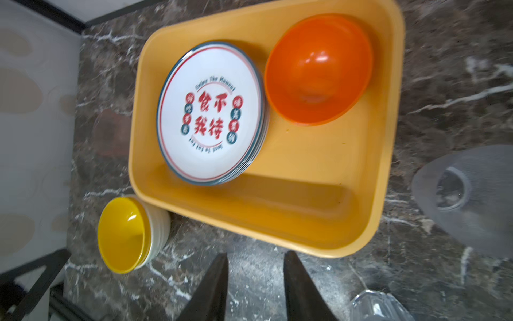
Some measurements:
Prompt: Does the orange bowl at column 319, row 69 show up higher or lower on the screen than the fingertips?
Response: Higher

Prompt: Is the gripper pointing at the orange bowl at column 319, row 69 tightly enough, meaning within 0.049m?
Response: No

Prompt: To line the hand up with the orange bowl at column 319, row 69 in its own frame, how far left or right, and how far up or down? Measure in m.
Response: 0.079m to the right and 0.080m up

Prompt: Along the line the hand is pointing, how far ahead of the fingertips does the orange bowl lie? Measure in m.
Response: 0.176m

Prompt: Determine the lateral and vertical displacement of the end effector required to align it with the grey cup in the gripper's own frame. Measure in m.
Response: 0.158m to the right and 0.005m up

